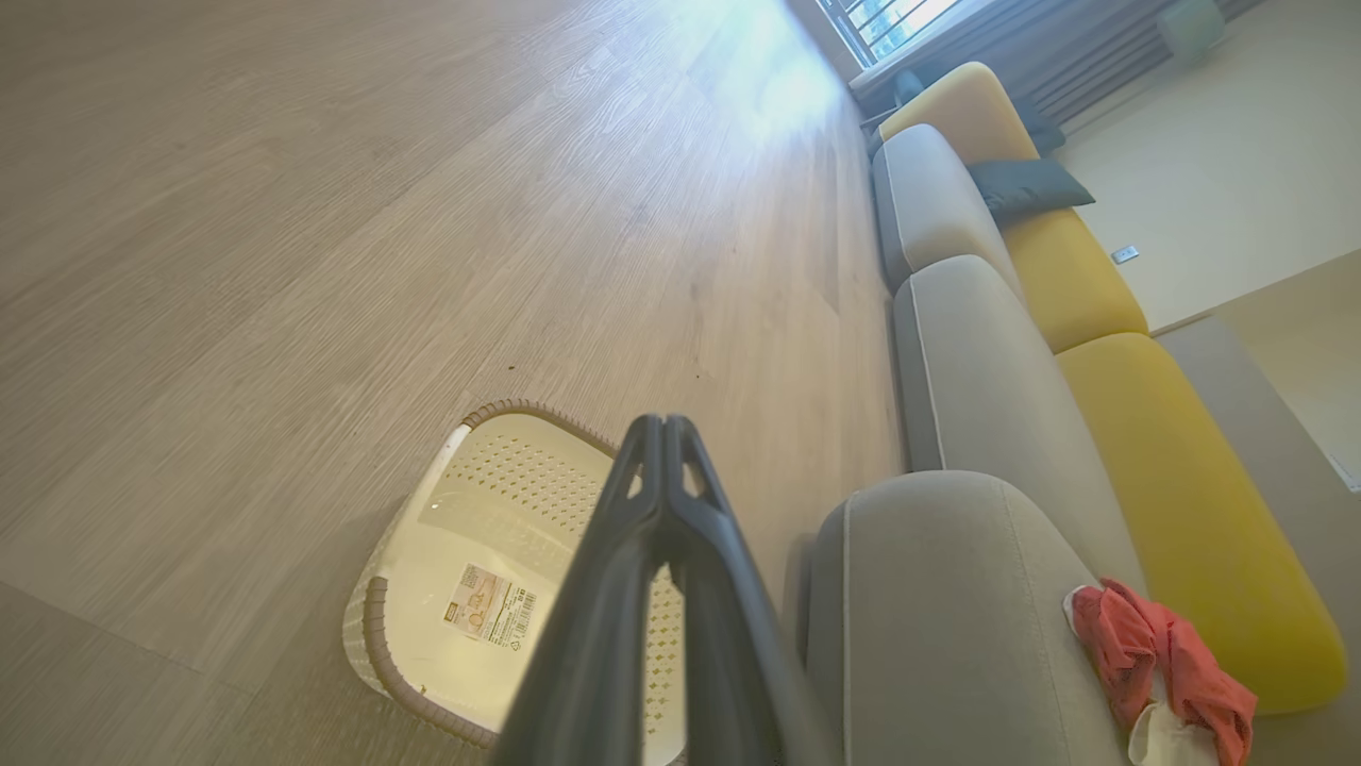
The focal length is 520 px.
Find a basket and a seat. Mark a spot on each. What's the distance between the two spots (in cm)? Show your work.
Basket: pixel (426, 553), depth: about 46.3 cm
Seat: pixel (937, 617), depth: about 61.0 cm
Difference in the image plane: about 55.3 cm
Depth difference = 61.0 - 46.3 = 14.7 cm
Straight-line distance = sqrt(difference in the image plane^2 + depth difference^2) = sqrt(55.3^2 + 14.7^2) = 57.2 cm
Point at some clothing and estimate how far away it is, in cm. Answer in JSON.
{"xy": [1154, 661], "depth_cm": 49.9}
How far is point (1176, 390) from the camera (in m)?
1.623
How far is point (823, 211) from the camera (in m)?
1.819
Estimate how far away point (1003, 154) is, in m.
2.637
